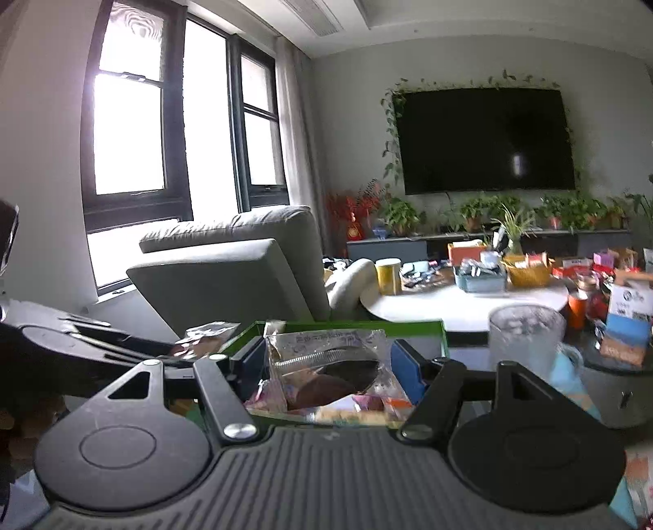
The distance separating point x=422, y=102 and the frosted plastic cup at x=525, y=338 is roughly 8.6 feet.
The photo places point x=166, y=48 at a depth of 4.0 feet.
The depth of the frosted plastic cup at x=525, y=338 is 0.8 feet.
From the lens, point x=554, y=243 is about 6.6 feet away.
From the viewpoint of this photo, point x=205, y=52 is 5.3 feet away.
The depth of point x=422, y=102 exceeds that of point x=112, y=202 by 3.8 feet.
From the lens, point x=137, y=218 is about 4.0 feet away.
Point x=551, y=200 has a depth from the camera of 6.7 feet.
